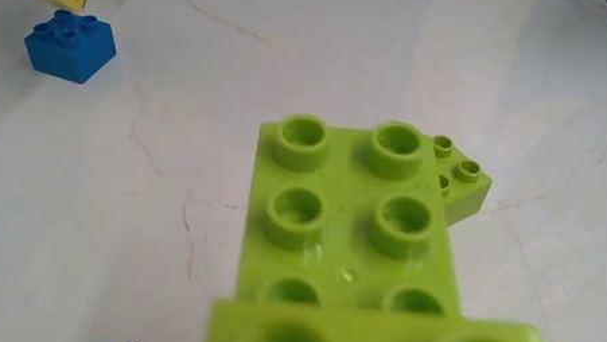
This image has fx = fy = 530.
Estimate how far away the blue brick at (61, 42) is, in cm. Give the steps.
Real size ≈ 4.0 cm
Edges: (31, 33), (110, 57)
Apparent size = √((110 - 31)² + (57 - 33)²) = 83 px
Distance from the camera = focal length · real size / apparent size = 530 · 4.0 / 83 = 25.5 cm
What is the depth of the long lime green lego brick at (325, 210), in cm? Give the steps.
Real size ≈ 2.7 cm
Edges: (250, 205), (444, 220)
Apparent size = √((444 - 250)² + (220 - 205)²) = 195 px
Distance from the camera = focal length · real size / apparent size = 530 · 2.7 / 195 = 7.3 cm
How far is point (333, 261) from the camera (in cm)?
7.0
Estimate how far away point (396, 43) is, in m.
0.311
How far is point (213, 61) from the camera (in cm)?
29.1
